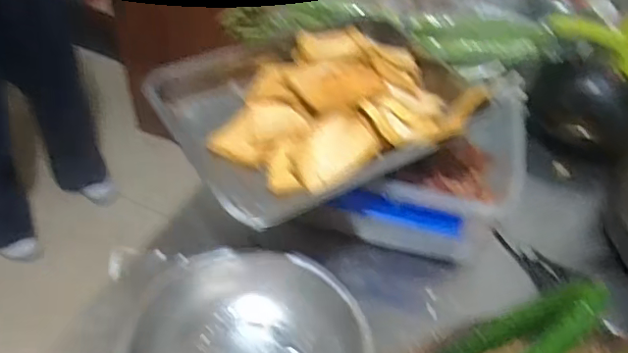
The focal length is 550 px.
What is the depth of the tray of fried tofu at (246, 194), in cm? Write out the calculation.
Endpoints: (201, 179), (447, 65)
Physical size ≈ 35.7 cm
Apparent size = √((447 − 201)² + (179 − 65)²) = 271 px
Distance = focal length × physical size ÷ apparent size = 550 × 35.7 ÷ 271 = 72.5 cm
